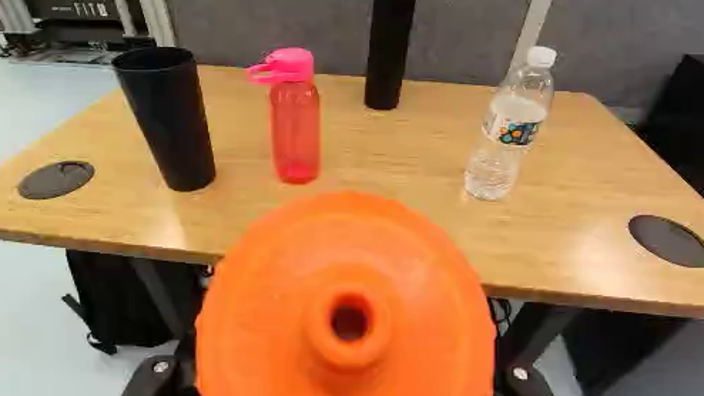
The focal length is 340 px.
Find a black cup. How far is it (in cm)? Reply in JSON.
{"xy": [167, 120], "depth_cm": 39.6}
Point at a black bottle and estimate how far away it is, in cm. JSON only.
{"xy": [389, 34], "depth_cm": 59.4}
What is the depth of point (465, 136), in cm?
61.4
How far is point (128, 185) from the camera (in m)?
0.48
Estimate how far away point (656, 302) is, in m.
0.35
